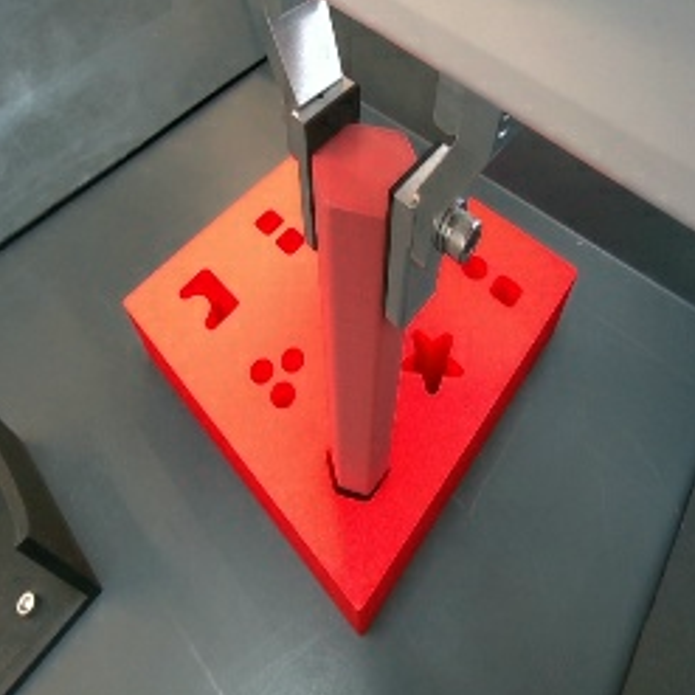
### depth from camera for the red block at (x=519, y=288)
about 29.8 cm

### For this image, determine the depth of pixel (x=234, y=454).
about 25.9 cm

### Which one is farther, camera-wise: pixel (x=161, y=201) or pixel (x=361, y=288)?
pixel (x=161, y=201)

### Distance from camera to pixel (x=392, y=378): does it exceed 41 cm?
no

